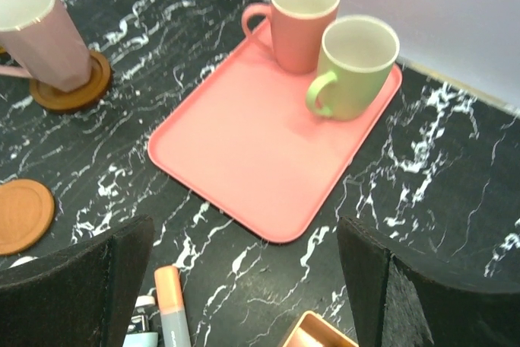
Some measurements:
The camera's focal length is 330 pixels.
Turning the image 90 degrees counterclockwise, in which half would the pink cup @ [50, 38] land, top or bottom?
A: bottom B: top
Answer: A: bottom
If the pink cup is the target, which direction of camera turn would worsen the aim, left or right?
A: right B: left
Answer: A: right
